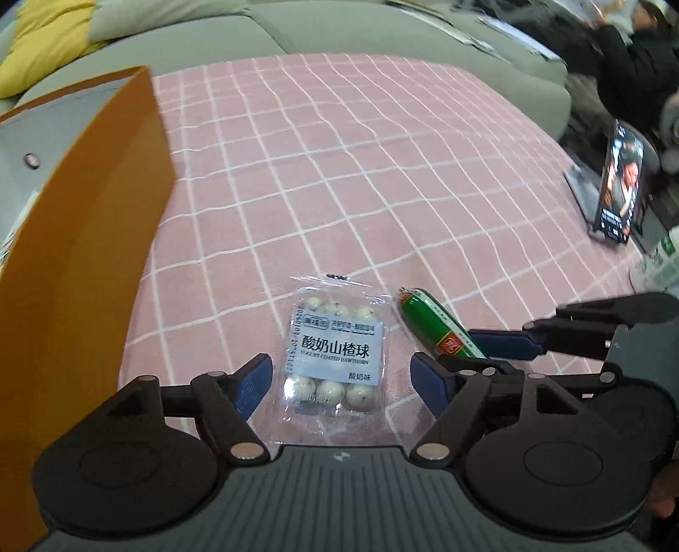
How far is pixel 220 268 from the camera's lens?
211mm

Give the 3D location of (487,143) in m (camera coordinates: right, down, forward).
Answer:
(0.187, -0.180, 0.347)

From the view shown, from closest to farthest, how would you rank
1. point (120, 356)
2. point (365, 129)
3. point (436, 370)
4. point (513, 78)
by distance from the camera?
point (436, 370) → point (120, 356) → point (365, 129) → point (513, 78)

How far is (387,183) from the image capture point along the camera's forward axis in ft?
0.902

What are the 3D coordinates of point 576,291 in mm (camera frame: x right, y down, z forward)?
(234, 8, 252)

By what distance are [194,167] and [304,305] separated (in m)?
0.197

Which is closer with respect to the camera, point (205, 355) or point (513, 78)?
point (205, 355)

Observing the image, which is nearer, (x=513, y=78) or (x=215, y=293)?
(x=215, y=293)

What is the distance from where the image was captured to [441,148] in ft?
1.050

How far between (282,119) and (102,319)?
0.270 metres

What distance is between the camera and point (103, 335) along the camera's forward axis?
5.75 inches

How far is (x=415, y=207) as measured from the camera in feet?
0.866

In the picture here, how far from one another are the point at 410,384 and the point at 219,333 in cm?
12.4

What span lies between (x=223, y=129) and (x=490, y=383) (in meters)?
0.329

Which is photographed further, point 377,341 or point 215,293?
point 215,293

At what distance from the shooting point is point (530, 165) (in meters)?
0.346

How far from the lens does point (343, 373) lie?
14.1 cm

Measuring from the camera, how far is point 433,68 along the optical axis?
18.58 inches

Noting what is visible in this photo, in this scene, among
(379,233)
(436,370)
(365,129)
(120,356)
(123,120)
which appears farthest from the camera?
(365,129)

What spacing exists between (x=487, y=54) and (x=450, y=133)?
61.6 cm

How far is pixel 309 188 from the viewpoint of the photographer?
0.259 m

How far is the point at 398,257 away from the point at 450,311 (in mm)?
56

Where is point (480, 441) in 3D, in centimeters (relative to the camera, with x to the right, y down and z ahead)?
(3.1, 3.5, 6.0)
